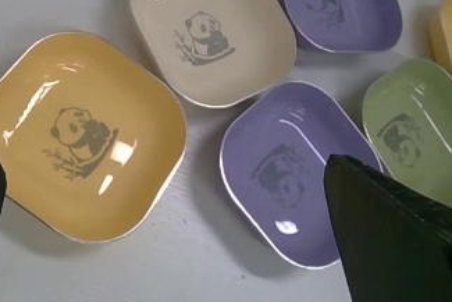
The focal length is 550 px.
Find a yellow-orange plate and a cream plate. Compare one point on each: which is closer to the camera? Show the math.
Yellow-orange plate: pixel (85, 130), depth ≈ 42.0 cm
Cream plate: pixel (214, 28), depth ≈ 50.1 cm
Depths: 42.0 < 50.1
Closer: yellow-orange plate
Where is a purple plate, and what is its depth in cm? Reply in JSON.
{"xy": [280, 144], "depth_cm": 48.4}
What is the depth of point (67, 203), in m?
0.40
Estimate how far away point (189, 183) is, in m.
0.45
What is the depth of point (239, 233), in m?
0.45
